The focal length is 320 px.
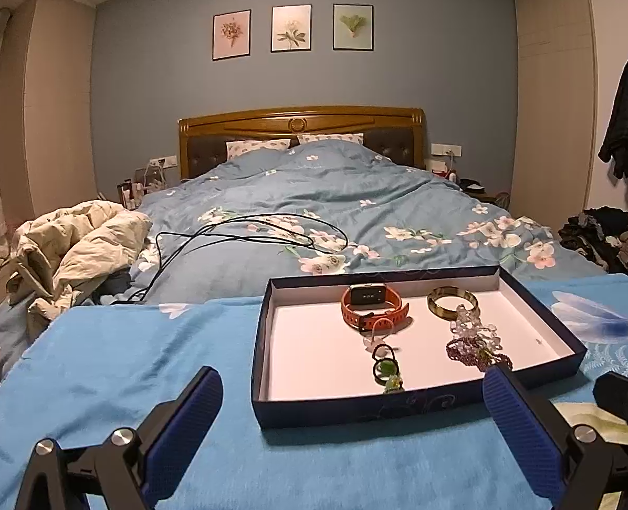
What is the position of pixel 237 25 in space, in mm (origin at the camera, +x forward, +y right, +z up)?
(1942, -628, 1728)

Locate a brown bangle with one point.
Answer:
[453, 302]

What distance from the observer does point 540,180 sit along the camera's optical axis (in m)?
1.948

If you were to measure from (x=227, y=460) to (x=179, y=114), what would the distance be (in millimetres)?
2574

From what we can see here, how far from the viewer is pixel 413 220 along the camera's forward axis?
3.476 feet

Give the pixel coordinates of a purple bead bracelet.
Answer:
[477,353]

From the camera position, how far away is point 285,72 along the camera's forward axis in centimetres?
210.1

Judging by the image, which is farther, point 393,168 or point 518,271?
point 393,168

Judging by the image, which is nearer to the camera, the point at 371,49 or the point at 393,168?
the point at 393,168

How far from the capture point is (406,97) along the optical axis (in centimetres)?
214.8

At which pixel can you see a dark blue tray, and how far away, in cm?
(366,411), 21.0 cm

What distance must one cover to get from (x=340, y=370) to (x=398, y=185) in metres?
1.228

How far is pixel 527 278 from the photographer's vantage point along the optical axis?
2.056 ft

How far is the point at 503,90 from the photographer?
6.729ft

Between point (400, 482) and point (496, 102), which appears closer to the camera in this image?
point (400, 482)

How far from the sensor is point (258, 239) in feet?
2.295

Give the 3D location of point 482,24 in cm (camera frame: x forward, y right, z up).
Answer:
(184.4, 126.4, 189.7)

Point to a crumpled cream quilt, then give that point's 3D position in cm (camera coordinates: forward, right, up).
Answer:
[77, 246], at (65.5, -59.9, 3.3)

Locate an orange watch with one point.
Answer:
[374,306]

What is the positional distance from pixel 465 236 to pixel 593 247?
101.9cm

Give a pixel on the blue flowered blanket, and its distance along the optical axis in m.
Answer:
(298, 503), 0.156 m

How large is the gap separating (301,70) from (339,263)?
195.8 centimetres

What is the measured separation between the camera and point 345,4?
1871 millimetres
